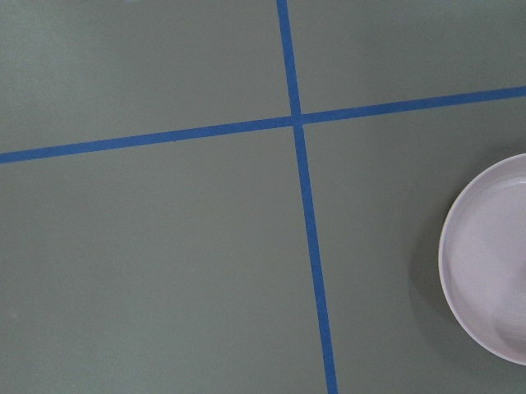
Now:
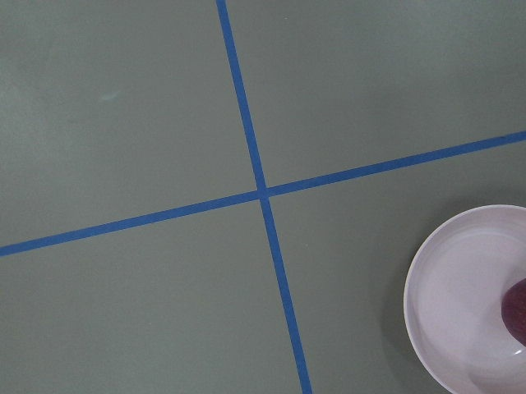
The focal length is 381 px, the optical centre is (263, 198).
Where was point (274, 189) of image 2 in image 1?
[310, 116]
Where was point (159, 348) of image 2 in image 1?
[172, 274]
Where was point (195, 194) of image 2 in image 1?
[223, 114]
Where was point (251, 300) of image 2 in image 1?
[274, 232]
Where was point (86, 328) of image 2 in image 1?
[96, 246]
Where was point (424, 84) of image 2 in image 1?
[483, 17]
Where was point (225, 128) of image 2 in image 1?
[262, 45]
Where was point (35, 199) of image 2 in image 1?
[49, 103]
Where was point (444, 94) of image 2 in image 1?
[503, 30]
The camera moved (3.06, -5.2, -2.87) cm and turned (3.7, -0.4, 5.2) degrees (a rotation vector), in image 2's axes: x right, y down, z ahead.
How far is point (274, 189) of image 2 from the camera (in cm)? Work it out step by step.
Same point in image 1: (310, 116)
Lens distortion: small
Corrected for the turn = (310, 116) rotated by (-3.7, 0.4, -5.2) degrees = (306, 137)
Shift in y = 137 - 189 = -52 px
Pixels from centre = 137 - 198 = -61 px
Depth = (focal length × move down - pixels from centre × move ahead) / shift = (381 × (-5.2) - (-61) × (-2.87)) / (-52) = (-1981.2 - 175.07) / (-52) = -2156.27 / (-52) = 41.5 cm
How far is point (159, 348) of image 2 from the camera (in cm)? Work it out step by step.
Same point in image 1: (172, 274)
Lens distortion: small
Corrected for the turn = (172, 274) rotated by (-3.7, 0.4, -5.2) degrees = (182, 308)
Shift in y = 308 - 348 = -40 px
Pixels from centre = 308 - 198 = 110 px
Depth = (focal length × move down - pixels from centre × move ahead) / shift = (381 × (-5.2) - 110 × (-2.87)) / (-40) = (-1981.2 - (-315.7)) / (-40) = -1665.5 / (-40) = 41.6 cm
